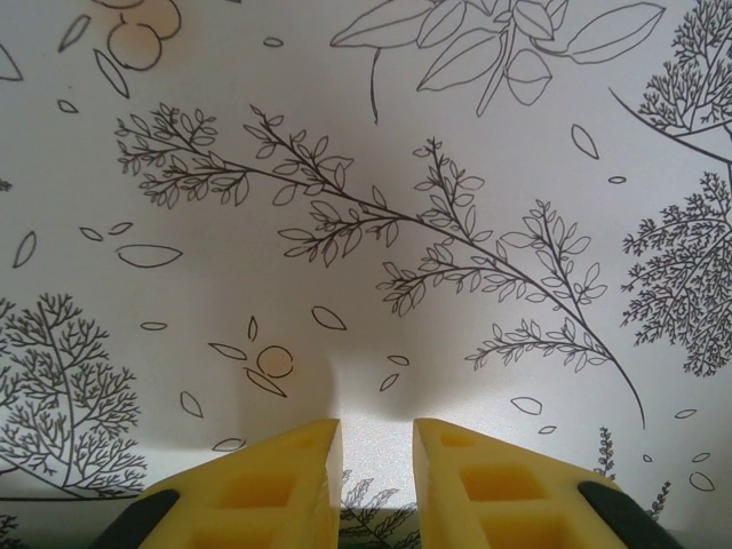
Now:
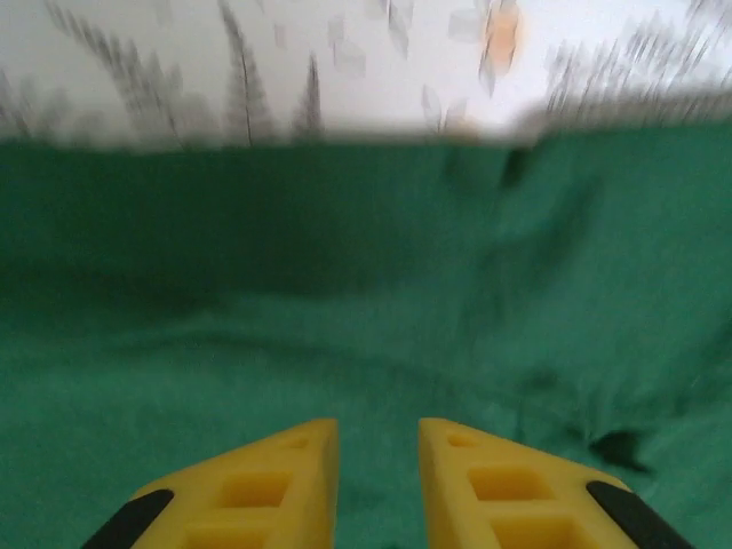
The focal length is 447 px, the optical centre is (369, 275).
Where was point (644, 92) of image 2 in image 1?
out of view
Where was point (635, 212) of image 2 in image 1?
out of view
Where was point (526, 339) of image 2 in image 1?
out of view
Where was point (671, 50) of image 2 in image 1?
out of view
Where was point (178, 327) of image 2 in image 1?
out of view
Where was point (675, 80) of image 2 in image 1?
out of view
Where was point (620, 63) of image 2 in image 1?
out of view
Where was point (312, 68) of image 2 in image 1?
[667, 487]
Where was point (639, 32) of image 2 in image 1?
out of view
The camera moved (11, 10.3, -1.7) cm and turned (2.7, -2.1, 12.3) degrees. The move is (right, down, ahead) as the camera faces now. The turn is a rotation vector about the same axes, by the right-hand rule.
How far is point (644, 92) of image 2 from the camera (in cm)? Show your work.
Same point in image 1: out of view, so can't triangulate
Depth ≈ 14.6 cm
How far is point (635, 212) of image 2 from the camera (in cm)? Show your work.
Same point in image 1: out of view, so can't triangulate
Depth ≈ 14.7 cm
